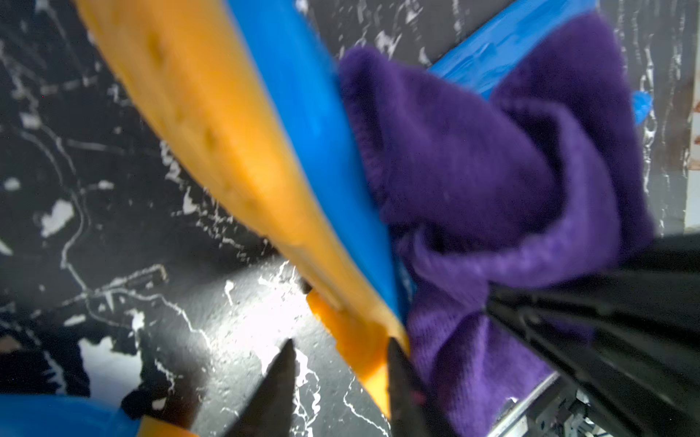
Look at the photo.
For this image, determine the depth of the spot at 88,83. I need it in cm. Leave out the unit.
9.9

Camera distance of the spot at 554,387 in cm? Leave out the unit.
26.7

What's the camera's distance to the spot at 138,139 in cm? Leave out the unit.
10.7

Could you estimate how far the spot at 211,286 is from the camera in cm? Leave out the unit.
12.6

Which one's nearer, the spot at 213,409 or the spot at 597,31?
spot at 597,31

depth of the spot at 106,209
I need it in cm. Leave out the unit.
10.6

